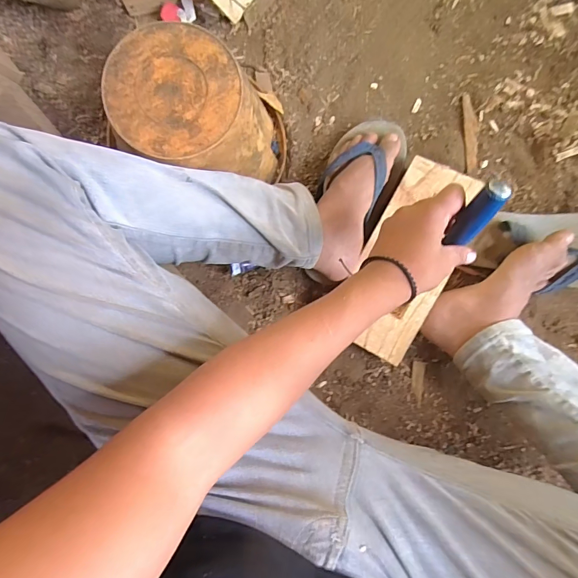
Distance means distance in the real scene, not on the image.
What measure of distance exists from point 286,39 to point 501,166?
1.231 feet

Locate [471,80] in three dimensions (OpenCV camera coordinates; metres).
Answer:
(0.267, -0.306, 0.570)

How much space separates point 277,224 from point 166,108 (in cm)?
18.6

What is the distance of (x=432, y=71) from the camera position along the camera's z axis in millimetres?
579

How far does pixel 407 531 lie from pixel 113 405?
263 mm

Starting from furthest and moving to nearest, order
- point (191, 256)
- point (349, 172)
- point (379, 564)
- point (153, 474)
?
point (349, 172)
point (191, 256)
point (379, 564)
point (153, 474)

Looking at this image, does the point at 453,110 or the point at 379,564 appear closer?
the point at 379,564

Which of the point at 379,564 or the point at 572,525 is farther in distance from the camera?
the point at 572,525

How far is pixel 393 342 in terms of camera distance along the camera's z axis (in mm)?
527

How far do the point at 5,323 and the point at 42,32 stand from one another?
559mm

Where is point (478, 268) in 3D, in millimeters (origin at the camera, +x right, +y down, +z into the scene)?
(271, -29, 557)

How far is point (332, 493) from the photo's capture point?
304 millimetres

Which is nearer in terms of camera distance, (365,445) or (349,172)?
(365,445)

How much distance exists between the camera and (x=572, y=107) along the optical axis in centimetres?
55.9

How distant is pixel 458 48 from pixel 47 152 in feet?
1.859

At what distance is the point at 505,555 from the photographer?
1.020 feet

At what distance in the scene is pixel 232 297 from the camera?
600 millimetres

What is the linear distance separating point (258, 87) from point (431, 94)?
0.261m

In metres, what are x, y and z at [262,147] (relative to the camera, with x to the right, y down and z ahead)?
(-0.038, -0.198, 0.546)

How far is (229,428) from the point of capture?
24.8 cm

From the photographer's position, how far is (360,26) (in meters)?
0.585

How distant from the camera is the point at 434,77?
22.81 inches

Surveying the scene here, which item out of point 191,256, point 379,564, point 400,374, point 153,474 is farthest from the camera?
point 400,374
